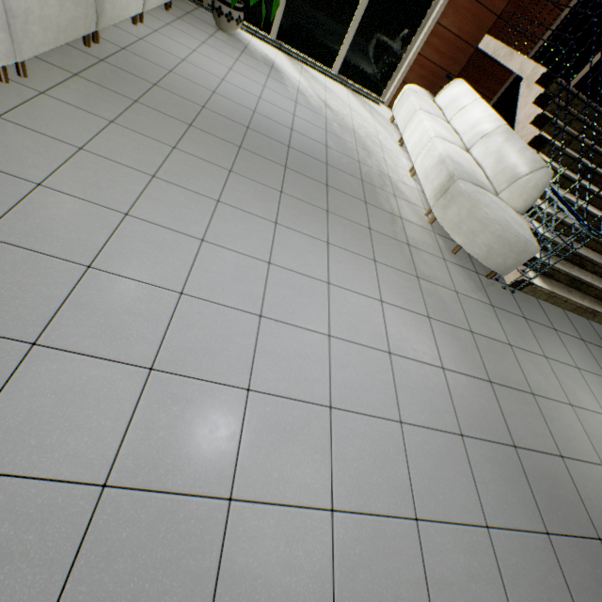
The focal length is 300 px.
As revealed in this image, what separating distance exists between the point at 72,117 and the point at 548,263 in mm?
4867

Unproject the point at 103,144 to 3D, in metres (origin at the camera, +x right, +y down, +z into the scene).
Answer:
(-1.51, -1.20, 2.30)

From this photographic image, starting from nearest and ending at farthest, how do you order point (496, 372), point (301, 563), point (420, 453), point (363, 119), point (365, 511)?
point (301, 563) → point (365, 511) → point (420, 453) → point (496, 372) → point (363, 119)

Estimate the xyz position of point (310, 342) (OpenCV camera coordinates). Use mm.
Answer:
(65, 277, 1991)

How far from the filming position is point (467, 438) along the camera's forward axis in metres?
2.05

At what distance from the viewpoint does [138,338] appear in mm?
1560

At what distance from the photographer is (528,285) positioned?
372 centimetres

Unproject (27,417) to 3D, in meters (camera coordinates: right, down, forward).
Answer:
(-1.09, 0.46, 1.20)

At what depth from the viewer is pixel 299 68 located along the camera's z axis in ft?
18.6

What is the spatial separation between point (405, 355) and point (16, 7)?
3.67 metres

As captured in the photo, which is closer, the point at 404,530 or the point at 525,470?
the point at 404,530

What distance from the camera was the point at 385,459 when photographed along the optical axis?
1718mm

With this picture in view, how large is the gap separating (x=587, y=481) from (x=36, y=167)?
14.7ft

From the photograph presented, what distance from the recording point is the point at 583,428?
2650 mm

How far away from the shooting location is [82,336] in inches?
57.4

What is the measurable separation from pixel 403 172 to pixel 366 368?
3691 mm

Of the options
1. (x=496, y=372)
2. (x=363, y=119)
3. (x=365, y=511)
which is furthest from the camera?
(x=363, y=119)

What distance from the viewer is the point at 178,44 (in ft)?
13.1

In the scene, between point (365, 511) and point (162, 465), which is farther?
point (365, 511)

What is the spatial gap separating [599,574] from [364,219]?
3.14 m

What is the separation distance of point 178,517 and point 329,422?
2.77 ft

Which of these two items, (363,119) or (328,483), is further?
(363,119)

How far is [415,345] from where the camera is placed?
2.39 m
